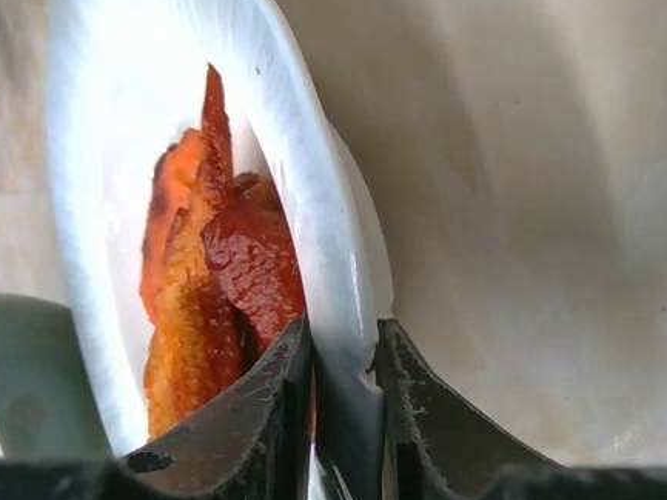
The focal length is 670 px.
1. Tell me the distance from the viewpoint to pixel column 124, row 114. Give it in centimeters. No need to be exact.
24
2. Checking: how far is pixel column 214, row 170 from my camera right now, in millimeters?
173
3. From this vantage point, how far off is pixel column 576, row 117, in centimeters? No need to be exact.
13
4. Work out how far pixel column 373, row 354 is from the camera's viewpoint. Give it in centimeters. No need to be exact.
12
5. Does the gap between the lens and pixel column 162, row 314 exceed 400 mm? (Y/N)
N
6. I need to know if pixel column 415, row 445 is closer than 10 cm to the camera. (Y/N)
Y
